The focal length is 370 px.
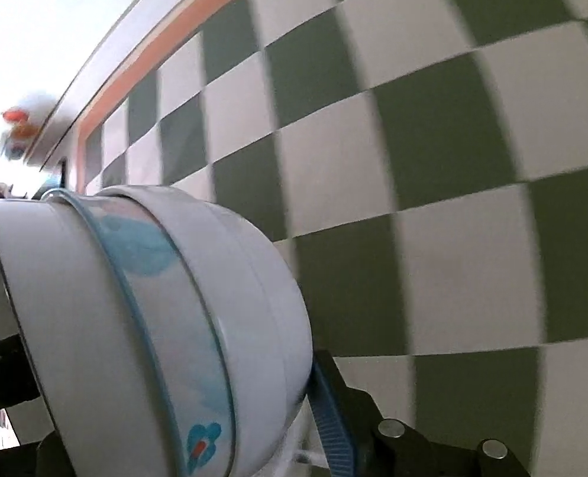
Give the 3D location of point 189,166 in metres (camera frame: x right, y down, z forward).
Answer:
(-0.089, -0.063, 0.305)

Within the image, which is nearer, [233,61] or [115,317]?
[115,317]

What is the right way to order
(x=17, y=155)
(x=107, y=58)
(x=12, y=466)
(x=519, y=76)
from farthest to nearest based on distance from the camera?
(x=17, y=155), (x=107, y=58), (x=519, y=76), (x=12, y=466)

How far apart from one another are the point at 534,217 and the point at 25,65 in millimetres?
584

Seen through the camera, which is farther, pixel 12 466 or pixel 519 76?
pixel 519 76

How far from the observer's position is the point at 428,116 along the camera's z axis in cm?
18.0

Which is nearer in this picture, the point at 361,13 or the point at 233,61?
the point at 361,13

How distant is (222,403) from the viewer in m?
0.078

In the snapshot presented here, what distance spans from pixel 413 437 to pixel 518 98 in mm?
162

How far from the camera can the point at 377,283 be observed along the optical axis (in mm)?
195

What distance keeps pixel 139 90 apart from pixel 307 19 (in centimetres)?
24.2

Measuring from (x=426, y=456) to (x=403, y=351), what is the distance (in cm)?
11.9

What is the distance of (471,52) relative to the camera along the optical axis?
16.3cm

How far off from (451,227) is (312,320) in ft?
0.327

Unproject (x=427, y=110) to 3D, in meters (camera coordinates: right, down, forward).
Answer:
(0.074, -0.069, 0.180)

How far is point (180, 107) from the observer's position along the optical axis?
1.055 ft

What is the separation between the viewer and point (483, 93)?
0.526 feet

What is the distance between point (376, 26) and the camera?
19.8 cm

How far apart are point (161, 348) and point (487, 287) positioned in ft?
0.492

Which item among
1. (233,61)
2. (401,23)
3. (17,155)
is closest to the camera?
(401,23)

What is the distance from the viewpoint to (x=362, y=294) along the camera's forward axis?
0.200 m

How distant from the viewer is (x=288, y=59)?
24.1 cm

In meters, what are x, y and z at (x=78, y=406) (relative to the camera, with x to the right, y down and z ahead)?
(-0.038, 0.031, 0.053)
